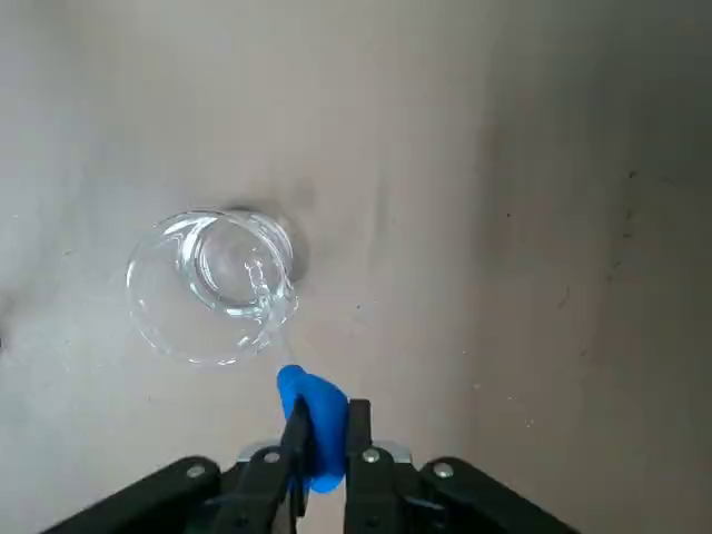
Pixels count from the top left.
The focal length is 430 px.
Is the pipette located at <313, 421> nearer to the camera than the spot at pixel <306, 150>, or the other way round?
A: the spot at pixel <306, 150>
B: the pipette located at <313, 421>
B: the pipette located at <313, 421>
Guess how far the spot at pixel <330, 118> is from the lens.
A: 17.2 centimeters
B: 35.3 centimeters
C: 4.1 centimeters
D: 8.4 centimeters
B: 35.3 centimeters
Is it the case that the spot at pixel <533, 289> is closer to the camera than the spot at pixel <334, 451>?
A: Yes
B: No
B: No
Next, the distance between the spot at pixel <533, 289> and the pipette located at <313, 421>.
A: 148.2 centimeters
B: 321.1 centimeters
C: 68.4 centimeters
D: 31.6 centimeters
D: 31.6 centimeters
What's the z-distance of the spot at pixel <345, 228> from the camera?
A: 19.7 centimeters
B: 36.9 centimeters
B: 36.9 centimeters
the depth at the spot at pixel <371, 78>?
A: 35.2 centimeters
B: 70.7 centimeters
A: 35.2 centimeters
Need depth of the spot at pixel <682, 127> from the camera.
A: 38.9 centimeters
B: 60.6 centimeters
A: 38.9 centimeters
